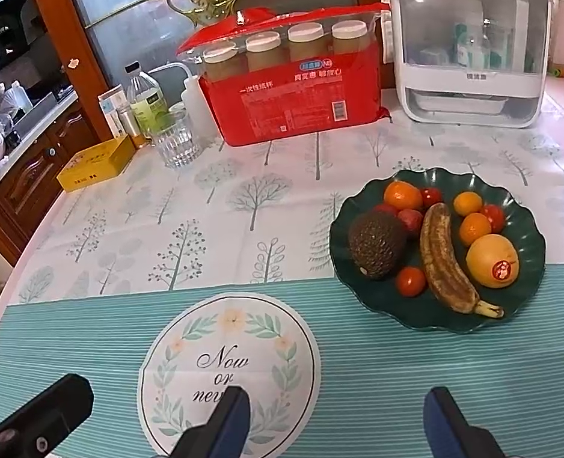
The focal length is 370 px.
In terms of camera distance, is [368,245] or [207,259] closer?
[368,245]

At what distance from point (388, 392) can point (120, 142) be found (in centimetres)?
74.0

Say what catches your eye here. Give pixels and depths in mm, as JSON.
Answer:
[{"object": "green plate", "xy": [528, 221], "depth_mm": 355}, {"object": "spotted banana", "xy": [447, 260], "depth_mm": 328}, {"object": "sticker", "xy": [503, 270], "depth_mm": 301}, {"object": "dark avocado", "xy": [376, 244], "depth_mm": 353}]

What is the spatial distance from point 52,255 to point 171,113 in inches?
14.85

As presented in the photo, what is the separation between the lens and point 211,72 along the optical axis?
0.555 m

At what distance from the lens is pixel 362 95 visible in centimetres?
58.4

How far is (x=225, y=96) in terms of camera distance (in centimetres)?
57.9

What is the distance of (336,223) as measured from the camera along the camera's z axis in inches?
16.56

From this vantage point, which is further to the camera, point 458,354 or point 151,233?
point 151,233

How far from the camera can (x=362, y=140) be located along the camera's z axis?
58.8 cm

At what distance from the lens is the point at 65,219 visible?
0.687 meters

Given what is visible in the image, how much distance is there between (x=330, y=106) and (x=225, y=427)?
0.578 meters

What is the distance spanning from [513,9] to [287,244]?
501mm

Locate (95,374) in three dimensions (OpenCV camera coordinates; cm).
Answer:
(-23.7, 16.5, 38.5)

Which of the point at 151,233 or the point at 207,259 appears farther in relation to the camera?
the point at 151,233

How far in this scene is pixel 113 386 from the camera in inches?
14.46

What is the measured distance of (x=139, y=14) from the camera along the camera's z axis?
69.3 centimetres

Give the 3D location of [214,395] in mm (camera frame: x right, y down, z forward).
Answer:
(-71, 160, 330)
